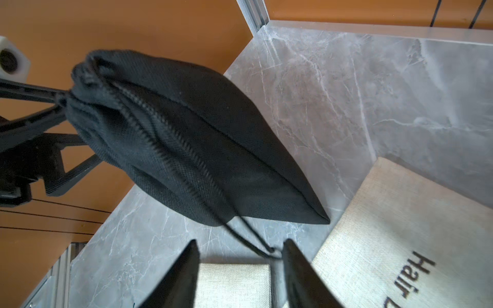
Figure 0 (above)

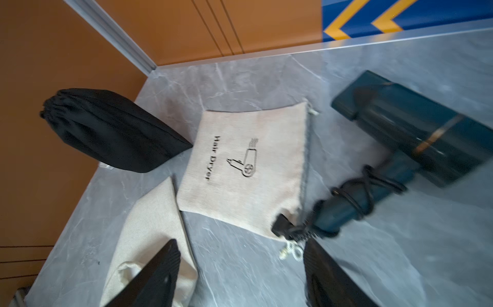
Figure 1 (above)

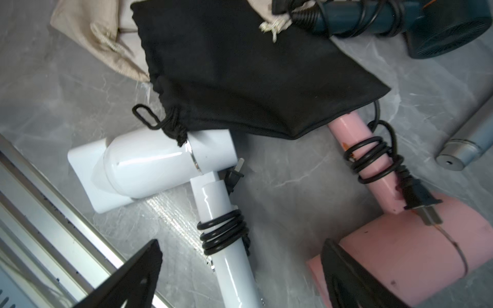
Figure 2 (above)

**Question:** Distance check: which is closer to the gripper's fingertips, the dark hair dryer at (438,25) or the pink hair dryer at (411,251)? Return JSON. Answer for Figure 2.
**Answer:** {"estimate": "pink hair dryer"}

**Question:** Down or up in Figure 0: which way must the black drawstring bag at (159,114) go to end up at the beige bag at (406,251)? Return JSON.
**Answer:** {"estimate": "down"}

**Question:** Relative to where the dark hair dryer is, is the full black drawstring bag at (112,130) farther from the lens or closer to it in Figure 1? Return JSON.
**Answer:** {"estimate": "farther"}

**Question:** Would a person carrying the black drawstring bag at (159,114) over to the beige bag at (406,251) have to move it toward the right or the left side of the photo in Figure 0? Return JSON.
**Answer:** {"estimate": "right"}

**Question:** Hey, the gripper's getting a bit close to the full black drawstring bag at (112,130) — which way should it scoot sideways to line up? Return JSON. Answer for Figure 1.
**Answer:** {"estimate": "left"}

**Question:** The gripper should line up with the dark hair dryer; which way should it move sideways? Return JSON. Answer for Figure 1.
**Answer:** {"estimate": "right"}

